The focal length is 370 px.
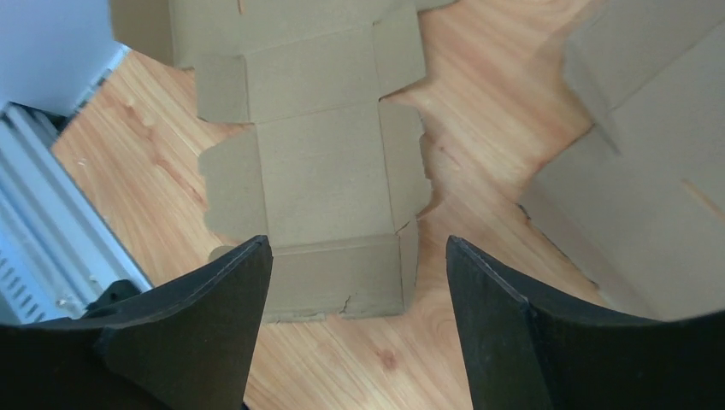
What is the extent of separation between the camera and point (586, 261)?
0.24 meters

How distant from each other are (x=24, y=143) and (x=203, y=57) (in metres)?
0.21

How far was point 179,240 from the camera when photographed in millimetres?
311

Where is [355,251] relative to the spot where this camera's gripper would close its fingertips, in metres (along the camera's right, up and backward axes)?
(0.003, -0.019, -0.126)

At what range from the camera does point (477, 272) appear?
0.356 feet

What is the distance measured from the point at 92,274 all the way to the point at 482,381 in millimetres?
355

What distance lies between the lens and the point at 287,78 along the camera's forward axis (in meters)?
0.29

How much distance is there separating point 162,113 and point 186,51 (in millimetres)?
57

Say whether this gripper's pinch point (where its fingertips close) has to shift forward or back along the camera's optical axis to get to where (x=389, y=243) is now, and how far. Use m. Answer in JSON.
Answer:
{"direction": "forward", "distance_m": 0.121}

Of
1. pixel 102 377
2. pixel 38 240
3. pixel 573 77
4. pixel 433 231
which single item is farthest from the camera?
pixel 38 240

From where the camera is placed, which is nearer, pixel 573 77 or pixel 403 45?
pixel 573 77

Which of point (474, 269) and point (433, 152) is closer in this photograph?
point (474, 269)

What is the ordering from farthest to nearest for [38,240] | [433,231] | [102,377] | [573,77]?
[38,240] → [433,231] → [573,77] → [102,377]

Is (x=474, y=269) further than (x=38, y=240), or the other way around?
(x=38, y=240)

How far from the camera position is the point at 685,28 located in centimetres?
22.7

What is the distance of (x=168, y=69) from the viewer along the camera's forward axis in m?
0.32

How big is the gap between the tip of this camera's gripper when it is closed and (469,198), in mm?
139

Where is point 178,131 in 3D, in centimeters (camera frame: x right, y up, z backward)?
(-15.5, 6.2, -31.3)

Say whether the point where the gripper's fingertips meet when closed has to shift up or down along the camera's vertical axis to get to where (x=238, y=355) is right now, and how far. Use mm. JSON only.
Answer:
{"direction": "down", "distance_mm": 29}

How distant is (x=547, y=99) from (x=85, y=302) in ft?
1.37

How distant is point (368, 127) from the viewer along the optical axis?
27.5 cm

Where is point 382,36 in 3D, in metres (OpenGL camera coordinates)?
(0.018, 0.125, -0.274)

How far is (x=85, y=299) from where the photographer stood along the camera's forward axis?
0.33m

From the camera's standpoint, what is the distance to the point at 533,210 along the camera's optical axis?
0.814 ft

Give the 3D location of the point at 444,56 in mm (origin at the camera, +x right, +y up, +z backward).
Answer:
(62, 105, -264)

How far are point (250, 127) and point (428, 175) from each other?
14.8 centimetres

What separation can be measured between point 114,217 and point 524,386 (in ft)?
1.17
